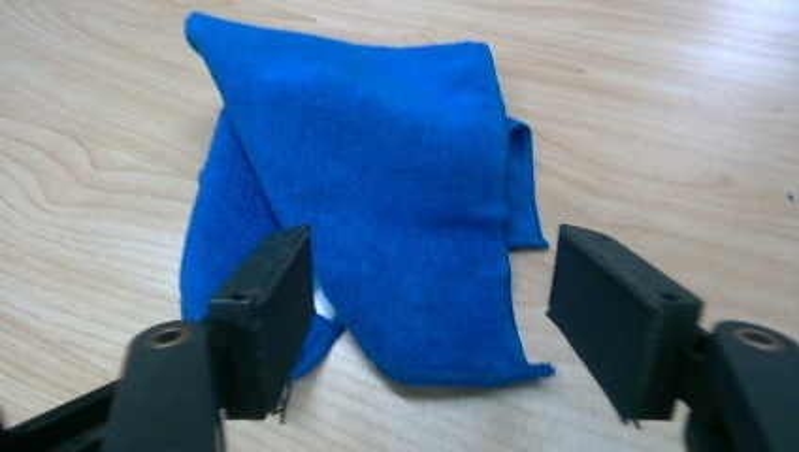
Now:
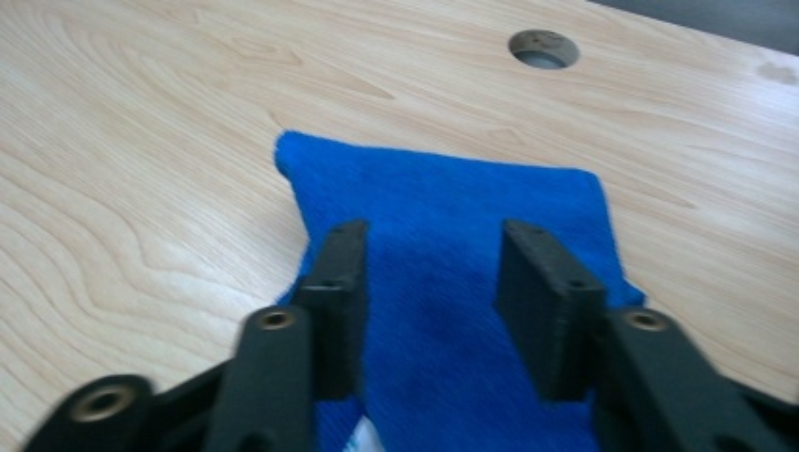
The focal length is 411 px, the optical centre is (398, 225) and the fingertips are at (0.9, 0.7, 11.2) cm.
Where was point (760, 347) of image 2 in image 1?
[635, 164]
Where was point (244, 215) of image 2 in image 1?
[182, 123]
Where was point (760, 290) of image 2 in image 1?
[641, 125]
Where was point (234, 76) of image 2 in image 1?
[169, 20]
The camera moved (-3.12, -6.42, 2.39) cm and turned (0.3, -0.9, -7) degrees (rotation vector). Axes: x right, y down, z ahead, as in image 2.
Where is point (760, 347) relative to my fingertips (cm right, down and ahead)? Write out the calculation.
In image 1: (635, 164)
Lens distortion: small
Without the rotation = (635, 164) rotated by (-0.3, 0.9, 7) degrees = (649, 196)
Parallax in y = 196 − 347 = -151 px
Pixels from centre = 196 − 225 = -29 px
Depth = (focal length × move down − pixels from centre × move ahead) / parallax = (411 × (-6.42) − (-29) × 2.39) / (-151) = (-2638.62 − (-69.31)) / (-151) = -2569.31 / (-151) = 17.0 cm
Right of the camera = (x − centre x) × depth / focal length = (760 − 398) × 17.0 / 411 = 15.0 cm
Down from the camera = (y − centre y) × depth / focal length = (347 − 225) × 17.0 / 411 = 5.0 cm
Offset = (right, down, depth) − fingertips = (15.0, 5.0, 17.0) − (0.9, 0.7, 11.2) = (14.1, 4.3, 5.8) cm
Between the fingers? no
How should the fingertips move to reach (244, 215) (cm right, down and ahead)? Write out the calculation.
In image 1: (182, 123)
Lens distortion: small
Without the rotation = (182, 123) rotated by (-0.3, 0.9, 7) degrees = (204, 101)
Parallax in y = 101 − 215 = -114 px
Pixels from centre = 101 − 225 = -124 px
Depth = (focal length × move down − pixels from centre × move ahead) / parallax = (411 × (-6.42) − (-124) × 2.39) / (-114) = (-2638.62 − (-296.36)) / (-114) = -2342.26 / (-114) = 20.5 cm
Right of the camera = (x − centre x) × depth / focal length = (244 − 398) × 20.5 / 411 = -7.7 cm
Down from the camera = (y − centre y) × depth / focal length = (215 − 225) × 20.5 / 411 = -0.5 cm
Offset = (right, down, depth) − fingertips = (-7.7, -0.5, 20.5) − (0.9, 0.7, 11.2) = (-8.6, -1.2, 9.3) cm
Between the fingers? no
